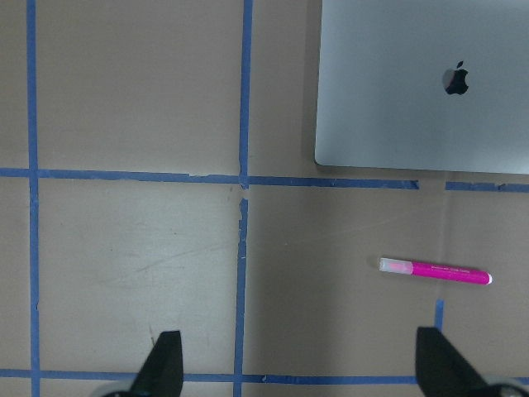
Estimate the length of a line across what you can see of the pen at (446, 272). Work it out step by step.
Real size ≈ 13.7 cm
Opposite edges: (378, 263), (491, 279)
Size in pixels = sqrt((491 - 378)^2 + (279 - 263)^2) = 114 px
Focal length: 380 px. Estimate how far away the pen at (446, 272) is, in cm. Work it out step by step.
Distance = focal length * real size / size in pixels = 380 * 13.7 / 114 = 45.7 cm
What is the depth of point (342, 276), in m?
0.460
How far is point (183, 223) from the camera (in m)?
0.449
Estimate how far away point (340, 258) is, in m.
0.458
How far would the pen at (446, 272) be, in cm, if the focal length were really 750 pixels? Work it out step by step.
Distance = focal length * real size / size in pixels = 750 * 13.7 / 114 = 90.1 cm
